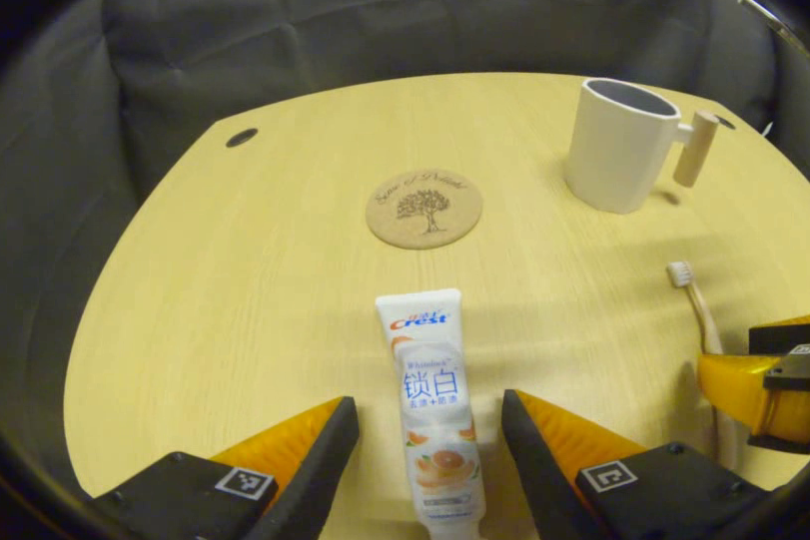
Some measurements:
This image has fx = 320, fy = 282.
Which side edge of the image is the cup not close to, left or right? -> left
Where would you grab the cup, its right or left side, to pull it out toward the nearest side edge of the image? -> right
